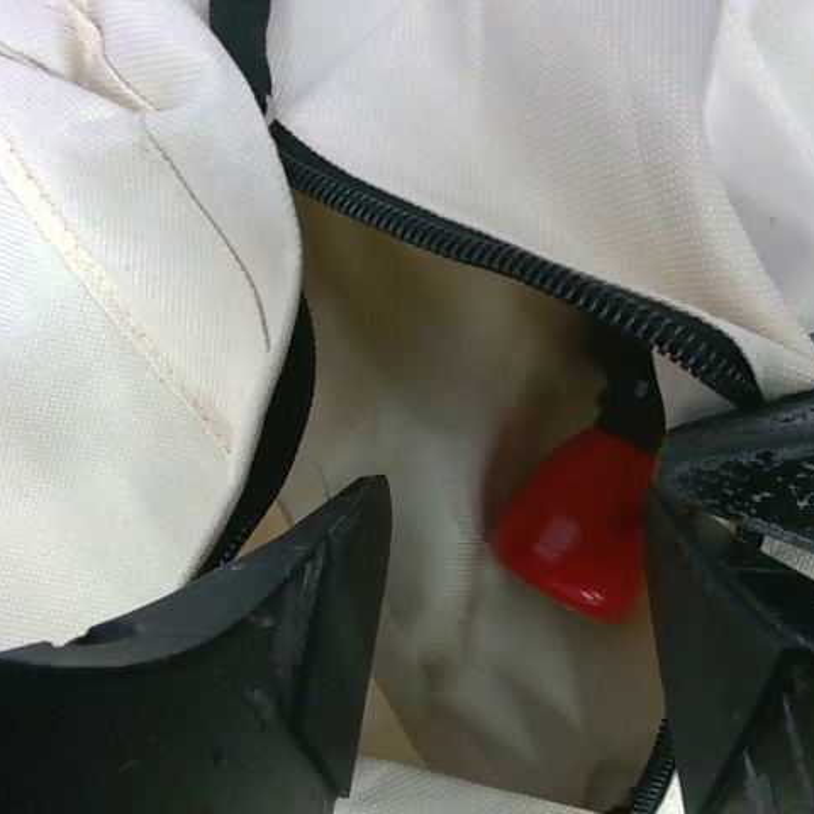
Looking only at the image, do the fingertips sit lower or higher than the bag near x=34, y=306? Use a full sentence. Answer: In the image, the fingertips appear lower than the bag near x=34, y=306.
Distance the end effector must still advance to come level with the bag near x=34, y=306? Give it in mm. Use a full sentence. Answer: Along the tool axis, the bag near x=34, y=306 sits beyond the tool tip by 24 mm.
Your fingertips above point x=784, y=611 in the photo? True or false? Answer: True.
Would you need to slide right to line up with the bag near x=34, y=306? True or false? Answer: false
